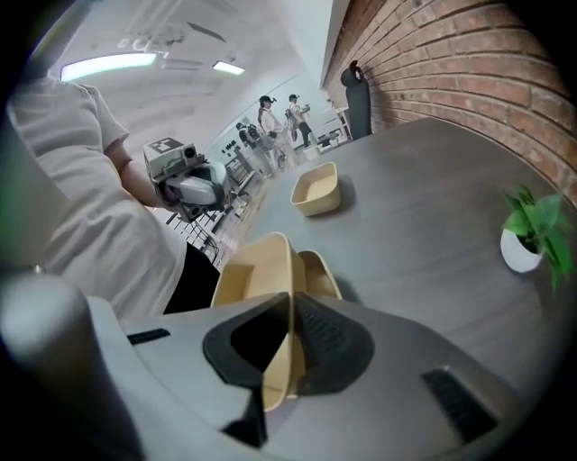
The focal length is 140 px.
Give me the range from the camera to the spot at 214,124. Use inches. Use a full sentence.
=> From the viewpoint of this photo, the spot at 214,124 is 129.7 inches away.
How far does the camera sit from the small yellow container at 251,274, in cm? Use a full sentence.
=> The camera is separated from the small yellow container at 251,274 by 19.5 centimetres.
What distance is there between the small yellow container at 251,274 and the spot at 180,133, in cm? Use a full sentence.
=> Going straight from the small yellow container at 251,274 to the spot at 180,133 covers 520.4 centimetres.
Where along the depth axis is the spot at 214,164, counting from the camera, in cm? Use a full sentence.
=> The spot at 214,164 sits 20.5 centimetres from the camera.
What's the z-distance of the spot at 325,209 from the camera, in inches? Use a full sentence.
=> In camera coordinates, the spot at 325,209 has a depth of 11.5 inches.
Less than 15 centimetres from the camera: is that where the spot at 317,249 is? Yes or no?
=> no
